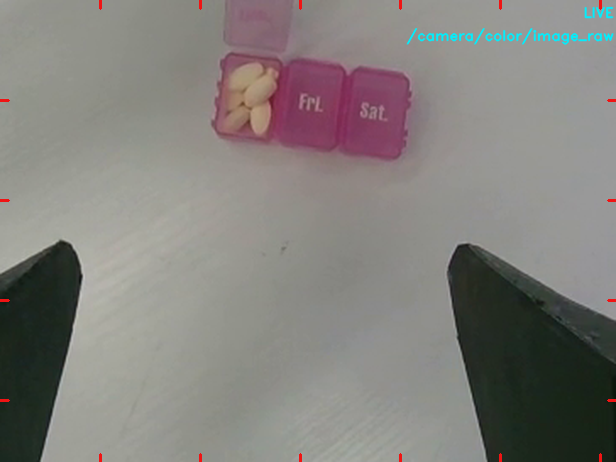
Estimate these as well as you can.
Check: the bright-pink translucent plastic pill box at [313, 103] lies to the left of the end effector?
No.

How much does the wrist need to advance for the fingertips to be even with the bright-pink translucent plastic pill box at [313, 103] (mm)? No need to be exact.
132

